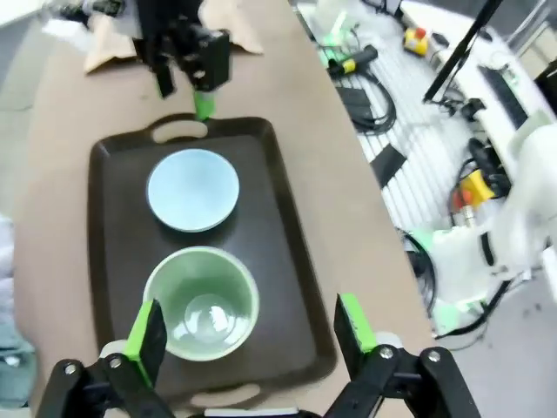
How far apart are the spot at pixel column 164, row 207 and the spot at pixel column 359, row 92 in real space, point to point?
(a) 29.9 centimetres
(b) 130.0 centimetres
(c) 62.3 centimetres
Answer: (c) 62.3 centimetres
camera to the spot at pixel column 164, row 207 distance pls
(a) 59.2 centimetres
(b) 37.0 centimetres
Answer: (b) 37.0 centimetres
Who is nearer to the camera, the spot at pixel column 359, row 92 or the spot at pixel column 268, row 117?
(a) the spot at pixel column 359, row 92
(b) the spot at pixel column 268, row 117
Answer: (b) the spot at pixel column 268, row 117
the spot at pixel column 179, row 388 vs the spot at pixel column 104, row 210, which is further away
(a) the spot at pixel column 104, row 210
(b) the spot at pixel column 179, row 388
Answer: (a) the spot at pixel column 104, row 210
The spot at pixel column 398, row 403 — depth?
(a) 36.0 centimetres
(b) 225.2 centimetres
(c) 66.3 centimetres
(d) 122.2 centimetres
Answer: (a) 36.0 centimetres
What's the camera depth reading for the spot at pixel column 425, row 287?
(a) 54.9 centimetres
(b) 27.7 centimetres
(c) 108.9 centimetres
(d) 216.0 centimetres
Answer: (a) 54.9 centimetres
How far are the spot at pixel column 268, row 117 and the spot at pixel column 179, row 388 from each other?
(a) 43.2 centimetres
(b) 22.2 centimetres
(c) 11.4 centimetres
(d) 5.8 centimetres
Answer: (a) 43.2 centimetres
